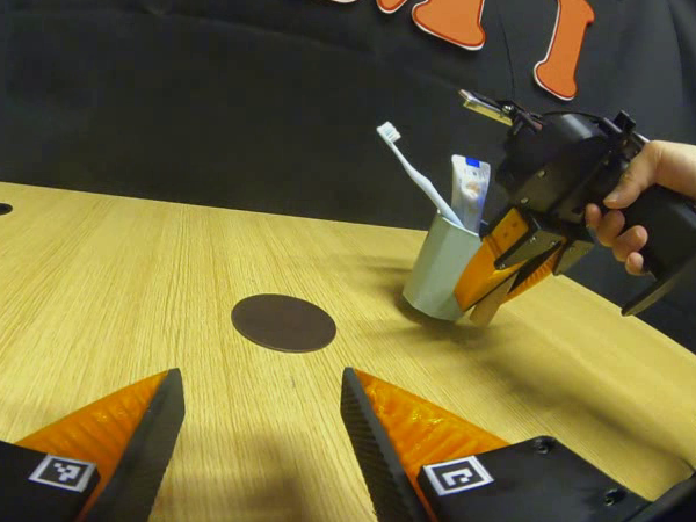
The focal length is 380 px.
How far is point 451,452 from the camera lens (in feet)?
0.327

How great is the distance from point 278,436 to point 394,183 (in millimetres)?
525

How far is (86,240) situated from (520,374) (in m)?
0.514

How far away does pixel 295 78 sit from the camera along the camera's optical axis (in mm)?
465

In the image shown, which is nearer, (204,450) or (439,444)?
(439,444)

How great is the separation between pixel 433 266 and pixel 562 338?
0.259 meters

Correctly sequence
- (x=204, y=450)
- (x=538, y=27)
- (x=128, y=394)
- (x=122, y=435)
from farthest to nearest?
1. (x=538, y=27)
2. (x=204, y=450)
3. (x=128, y=394)
4. (x=122, y=435)

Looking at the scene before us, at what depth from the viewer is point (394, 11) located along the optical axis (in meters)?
0.444

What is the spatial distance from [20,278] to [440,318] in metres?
0.434

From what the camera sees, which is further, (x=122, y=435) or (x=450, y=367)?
(x=450, y=367)

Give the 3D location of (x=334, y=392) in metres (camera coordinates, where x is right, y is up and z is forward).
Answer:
(-0.006, -0.116, 0.274)

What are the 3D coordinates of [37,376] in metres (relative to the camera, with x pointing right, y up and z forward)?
(-0.194, -0.097, 0.170)

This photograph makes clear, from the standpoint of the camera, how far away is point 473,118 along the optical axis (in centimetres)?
61.7

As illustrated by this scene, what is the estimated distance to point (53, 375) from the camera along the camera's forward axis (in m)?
0.179

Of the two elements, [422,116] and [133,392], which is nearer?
[133,392]

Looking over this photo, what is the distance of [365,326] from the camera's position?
0.383m

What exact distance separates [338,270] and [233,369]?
0.827 ft

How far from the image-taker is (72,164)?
411 millimetres

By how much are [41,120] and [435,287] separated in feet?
1.886

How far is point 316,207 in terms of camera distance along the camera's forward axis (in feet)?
2.008

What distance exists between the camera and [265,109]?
1.573 feet

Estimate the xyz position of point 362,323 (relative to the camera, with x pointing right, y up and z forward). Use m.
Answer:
(0.017, -0.074, 0.387)

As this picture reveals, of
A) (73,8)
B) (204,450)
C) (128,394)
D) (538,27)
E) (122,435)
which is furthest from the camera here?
(538,27)
